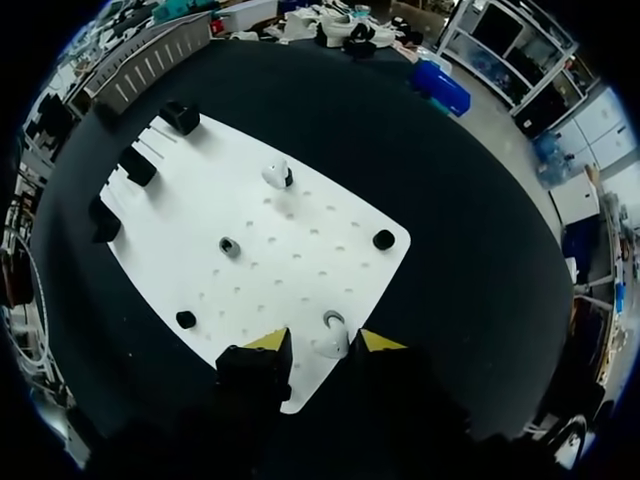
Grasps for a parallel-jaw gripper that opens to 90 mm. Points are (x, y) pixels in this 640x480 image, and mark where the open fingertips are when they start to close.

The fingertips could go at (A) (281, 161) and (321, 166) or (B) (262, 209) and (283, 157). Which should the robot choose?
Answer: B

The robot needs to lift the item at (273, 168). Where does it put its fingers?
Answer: [[255, 180], [305, 187]]

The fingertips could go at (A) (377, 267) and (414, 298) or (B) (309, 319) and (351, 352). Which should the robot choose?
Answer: B

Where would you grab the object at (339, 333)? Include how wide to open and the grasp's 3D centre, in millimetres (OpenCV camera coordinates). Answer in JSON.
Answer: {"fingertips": [[299, 329], [359, 333]], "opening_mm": 37, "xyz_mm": [3, 49, 122]}

